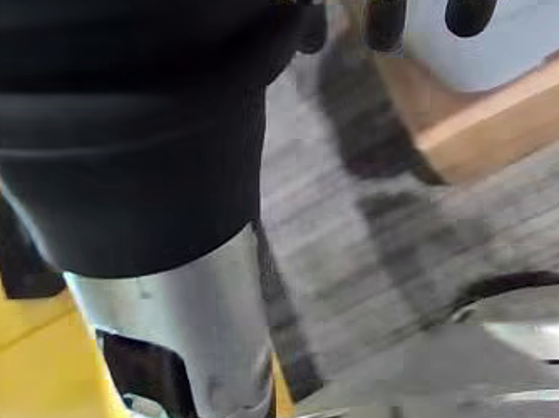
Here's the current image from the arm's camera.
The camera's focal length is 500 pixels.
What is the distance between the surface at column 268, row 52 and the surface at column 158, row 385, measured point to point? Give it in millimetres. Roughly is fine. My estimate is 66 millimeters.
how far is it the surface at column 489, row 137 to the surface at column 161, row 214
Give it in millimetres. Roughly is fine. It comes to 406 millimeters.
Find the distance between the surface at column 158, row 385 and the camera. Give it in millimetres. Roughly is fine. It's 97 millimeters away.
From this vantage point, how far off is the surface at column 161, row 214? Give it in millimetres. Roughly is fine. The depth is 67 millimeters.
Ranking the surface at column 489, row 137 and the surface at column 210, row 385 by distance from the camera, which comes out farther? I think the surface at column 489, row 137.
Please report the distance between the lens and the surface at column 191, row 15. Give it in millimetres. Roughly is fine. 49 millimeters from the camera.
